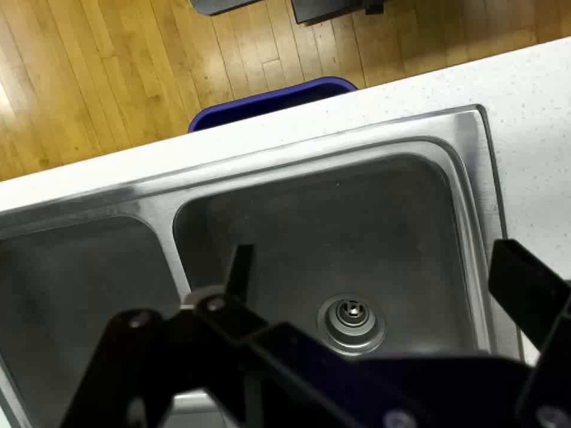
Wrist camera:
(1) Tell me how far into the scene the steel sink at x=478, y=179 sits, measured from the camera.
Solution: 47.2 centimetres
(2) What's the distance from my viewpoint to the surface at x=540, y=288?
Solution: 12.6 centimetres
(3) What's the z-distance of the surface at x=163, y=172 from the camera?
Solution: 55.5 centimetres
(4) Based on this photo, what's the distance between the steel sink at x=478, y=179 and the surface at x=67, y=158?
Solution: 146.1 centimetres
